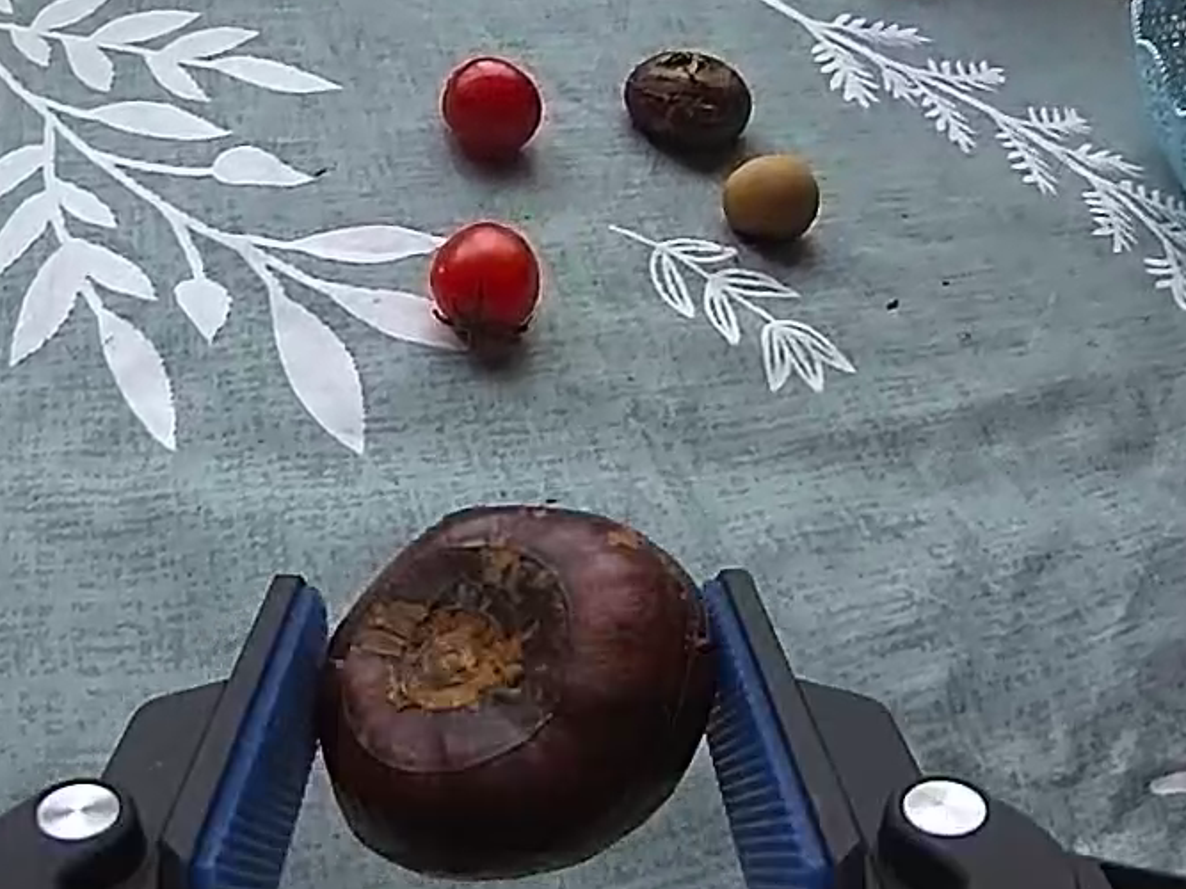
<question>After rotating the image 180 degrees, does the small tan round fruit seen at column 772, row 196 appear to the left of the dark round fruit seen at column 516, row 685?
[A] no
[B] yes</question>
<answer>[B]</answer>
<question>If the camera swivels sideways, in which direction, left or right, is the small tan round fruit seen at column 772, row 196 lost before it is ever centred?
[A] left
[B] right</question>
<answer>[A]</answer>
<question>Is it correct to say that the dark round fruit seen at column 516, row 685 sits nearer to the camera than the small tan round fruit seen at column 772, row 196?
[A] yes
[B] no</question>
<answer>[A]</answer>
